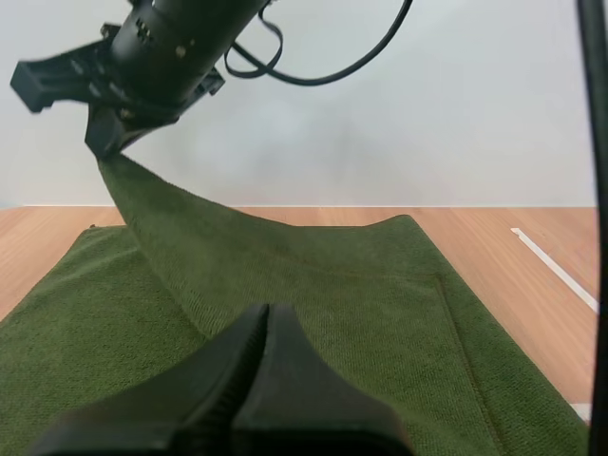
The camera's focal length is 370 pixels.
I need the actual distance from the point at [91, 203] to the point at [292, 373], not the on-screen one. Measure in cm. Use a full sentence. The real-world distance between the point at [91, 203] and the point at [292, 373] is approximately 49.8 centimeters.
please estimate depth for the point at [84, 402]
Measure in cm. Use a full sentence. The distance from the camera to the point at [84, 402] is 24.1 centimeters.
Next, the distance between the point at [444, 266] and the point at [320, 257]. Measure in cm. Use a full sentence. The distance of the point at [444, 266] from the point at [320, 257] is about 12.8 centimeters.
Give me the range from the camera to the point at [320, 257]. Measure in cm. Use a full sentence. From where the picture was taken, the point at [320, 257] is about 39.9 centimeters away.
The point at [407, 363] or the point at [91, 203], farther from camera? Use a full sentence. Comparing how far the point at [407, 363] and the point at [91, 203] are from the camera, the farther is the point at [91, 203].
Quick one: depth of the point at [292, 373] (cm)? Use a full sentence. In camera coordinates, the point at [292, 373] has a depth of 7.1 centimeters.
